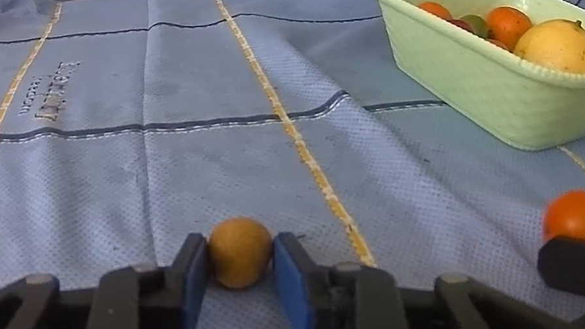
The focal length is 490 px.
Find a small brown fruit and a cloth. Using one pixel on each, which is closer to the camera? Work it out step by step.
Small brown fruit: pixel (239, 250), depth: about 15.1 cm
Cloth: pixel (105, 141), depth: about 24.0 cm
Comparison: 15.1 < 24.0
Closer to the camera: small brown fruit
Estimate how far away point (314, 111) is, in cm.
27.0
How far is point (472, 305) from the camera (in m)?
0.08
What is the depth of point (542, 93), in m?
0.21
